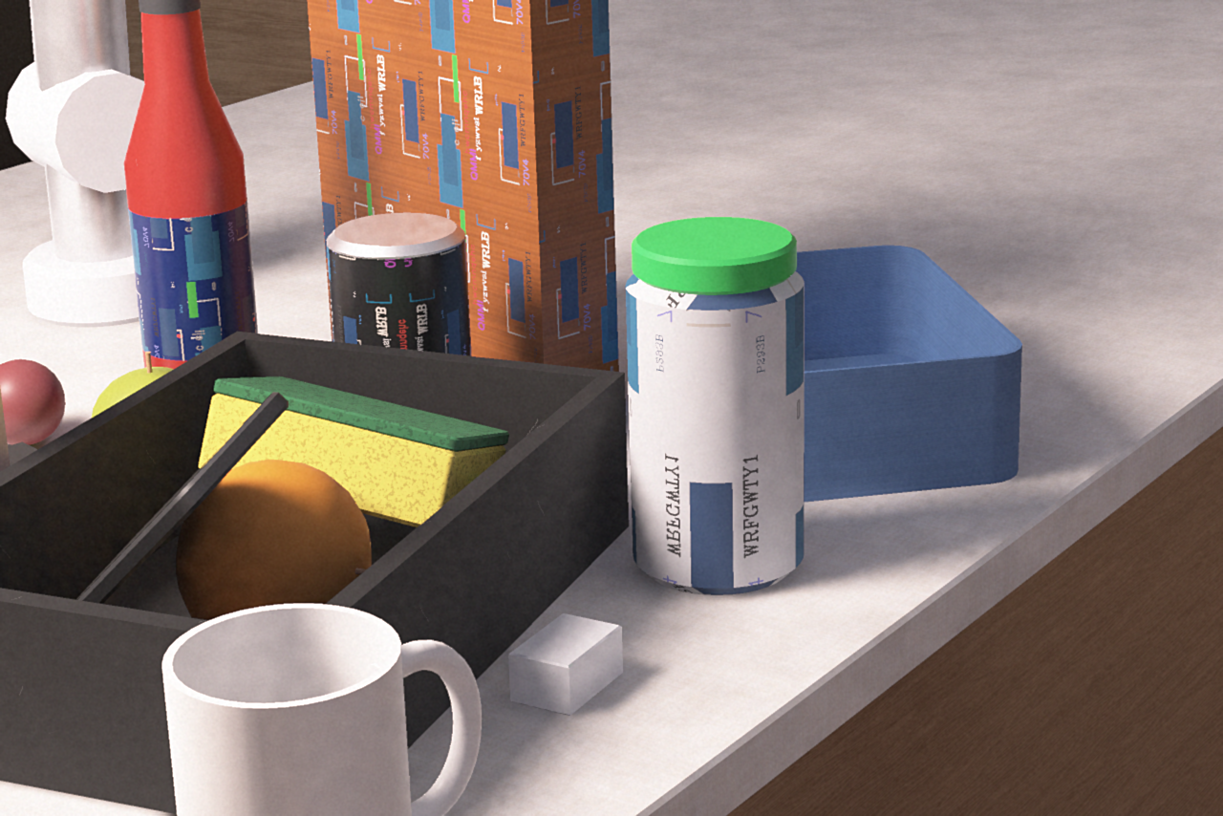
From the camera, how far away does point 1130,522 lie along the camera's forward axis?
10.936 ft

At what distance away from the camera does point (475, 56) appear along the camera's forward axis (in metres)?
1.20

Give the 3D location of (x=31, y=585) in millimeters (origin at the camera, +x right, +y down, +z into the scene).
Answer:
(-241, 74, 1007)

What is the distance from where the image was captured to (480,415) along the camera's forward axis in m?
1.11

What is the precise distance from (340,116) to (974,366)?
38.1 cm

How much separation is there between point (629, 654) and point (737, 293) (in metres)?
0.15

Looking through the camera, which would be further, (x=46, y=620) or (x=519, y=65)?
(x=519, y=65)

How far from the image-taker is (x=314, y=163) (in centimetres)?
177.6

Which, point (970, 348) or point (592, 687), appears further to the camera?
point (970, 348)

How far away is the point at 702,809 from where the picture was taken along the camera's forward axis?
904 mm

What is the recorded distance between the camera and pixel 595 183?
121.4 cm

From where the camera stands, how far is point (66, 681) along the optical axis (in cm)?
87.5

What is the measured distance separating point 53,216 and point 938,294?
1.730 feet

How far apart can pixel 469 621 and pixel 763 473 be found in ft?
0.49

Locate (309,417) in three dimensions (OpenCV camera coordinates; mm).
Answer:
(-126, 4, 1012)

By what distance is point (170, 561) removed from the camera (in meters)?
1.08

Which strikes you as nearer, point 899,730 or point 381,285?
point 381,285
